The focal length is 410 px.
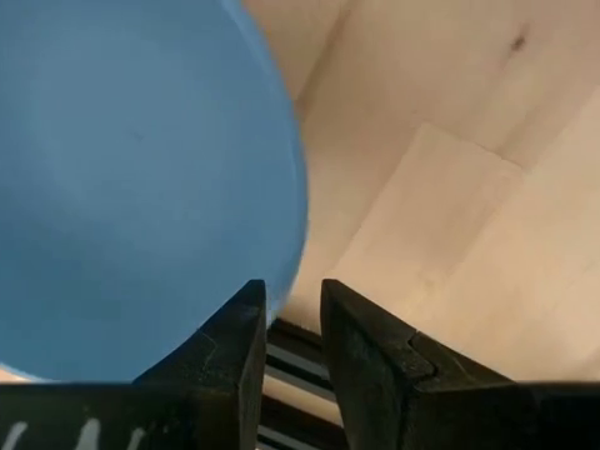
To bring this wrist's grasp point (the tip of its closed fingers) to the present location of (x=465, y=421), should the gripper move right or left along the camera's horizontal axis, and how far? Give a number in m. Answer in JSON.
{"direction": "right", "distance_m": 0.019}

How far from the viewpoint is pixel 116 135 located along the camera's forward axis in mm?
151

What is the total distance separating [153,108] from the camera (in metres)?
0.144

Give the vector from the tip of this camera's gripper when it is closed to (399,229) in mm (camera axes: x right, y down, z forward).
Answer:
(41, -18, 66)

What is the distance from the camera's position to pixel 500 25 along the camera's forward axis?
0.143 metres

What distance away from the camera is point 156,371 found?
0.191ft

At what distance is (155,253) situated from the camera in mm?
164

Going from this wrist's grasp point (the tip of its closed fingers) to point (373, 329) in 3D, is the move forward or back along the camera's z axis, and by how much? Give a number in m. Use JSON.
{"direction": "back", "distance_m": 0.033}

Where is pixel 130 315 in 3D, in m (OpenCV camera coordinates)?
(-0.067, 0.036, 0.153)

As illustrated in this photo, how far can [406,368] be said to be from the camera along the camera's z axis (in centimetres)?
6.3

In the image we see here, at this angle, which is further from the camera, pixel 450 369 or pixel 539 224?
pixel 539 224

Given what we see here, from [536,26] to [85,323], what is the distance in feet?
0.629

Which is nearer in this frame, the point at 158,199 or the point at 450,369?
the point at 450,369

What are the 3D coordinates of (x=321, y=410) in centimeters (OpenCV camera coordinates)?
(1.1, 9.6, 20.8)

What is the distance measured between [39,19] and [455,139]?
0.157 m

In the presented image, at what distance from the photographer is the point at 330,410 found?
20.8cm

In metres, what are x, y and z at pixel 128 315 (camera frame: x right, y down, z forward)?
(-0.068, 0.036, 0.153)

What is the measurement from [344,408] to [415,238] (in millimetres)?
101

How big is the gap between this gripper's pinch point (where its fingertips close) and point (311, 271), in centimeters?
7.7

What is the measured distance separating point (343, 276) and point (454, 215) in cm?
5.4

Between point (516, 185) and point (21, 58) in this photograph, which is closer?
point (21, 58)

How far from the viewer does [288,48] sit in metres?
0.147

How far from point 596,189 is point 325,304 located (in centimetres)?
12.8

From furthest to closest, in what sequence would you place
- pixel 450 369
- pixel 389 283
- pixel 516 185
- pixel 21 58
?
pixel 389 283 → pixel 516 185 → pixel 21 58 → pixel 450 369

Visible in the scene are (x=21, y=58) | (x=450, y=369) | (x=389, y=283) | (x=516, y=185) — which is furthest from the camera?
(x=389, y=283)

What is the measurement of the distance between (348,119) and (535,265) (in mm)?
103

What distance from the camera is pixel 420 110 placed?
0.155 m
